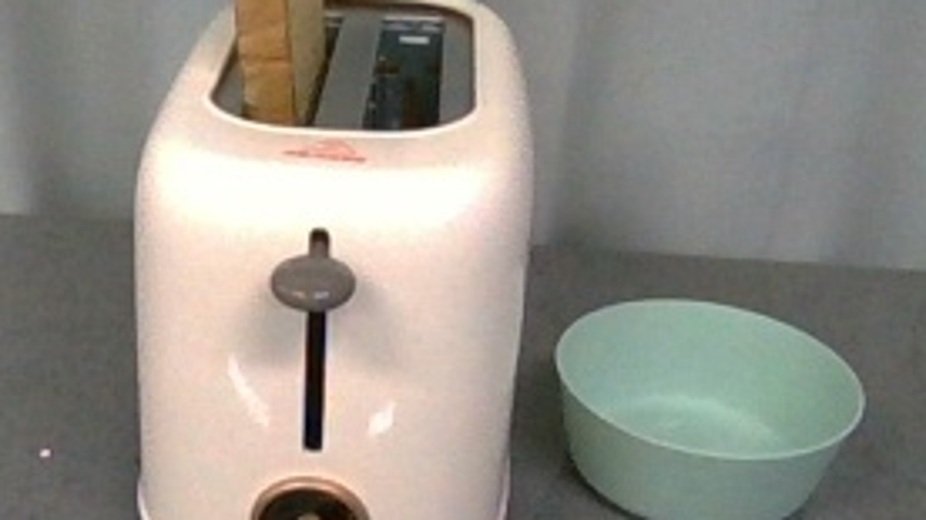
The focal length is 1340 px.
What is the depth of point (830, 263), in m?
0.731
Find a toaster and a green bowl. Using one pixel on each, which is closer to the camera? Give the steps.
Toaster: pixel (330, 263), depth ~ 38.6 cm
Green bowl: pixel (709, 414), depth ~ 57.9 cm
Compare the depths: 38.6 < 57.9
Answer: toaster
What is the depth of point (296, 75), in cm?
45.0
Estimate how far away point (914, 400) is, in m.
0.609
